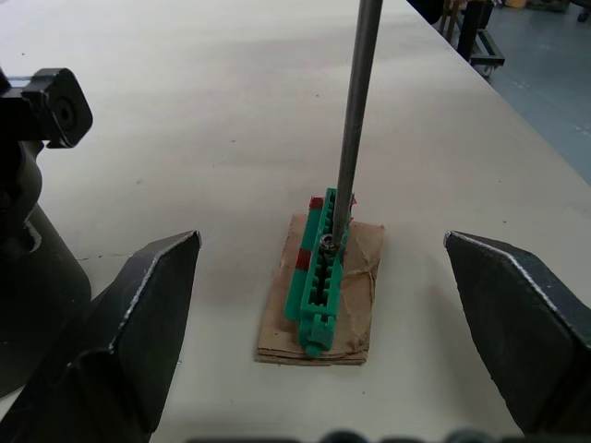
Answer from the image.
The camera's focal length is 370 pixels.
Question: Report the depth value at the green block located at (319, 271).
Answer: 91 mm

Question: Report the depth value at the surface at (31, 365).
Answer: 84 mm

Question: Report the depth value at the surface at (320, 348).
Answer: 87 mm

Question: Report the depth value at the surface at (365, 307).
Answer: 94 mm

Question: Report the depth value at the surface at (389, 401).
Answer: 79 mm

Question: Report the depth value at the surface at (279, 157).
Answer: 144 mm

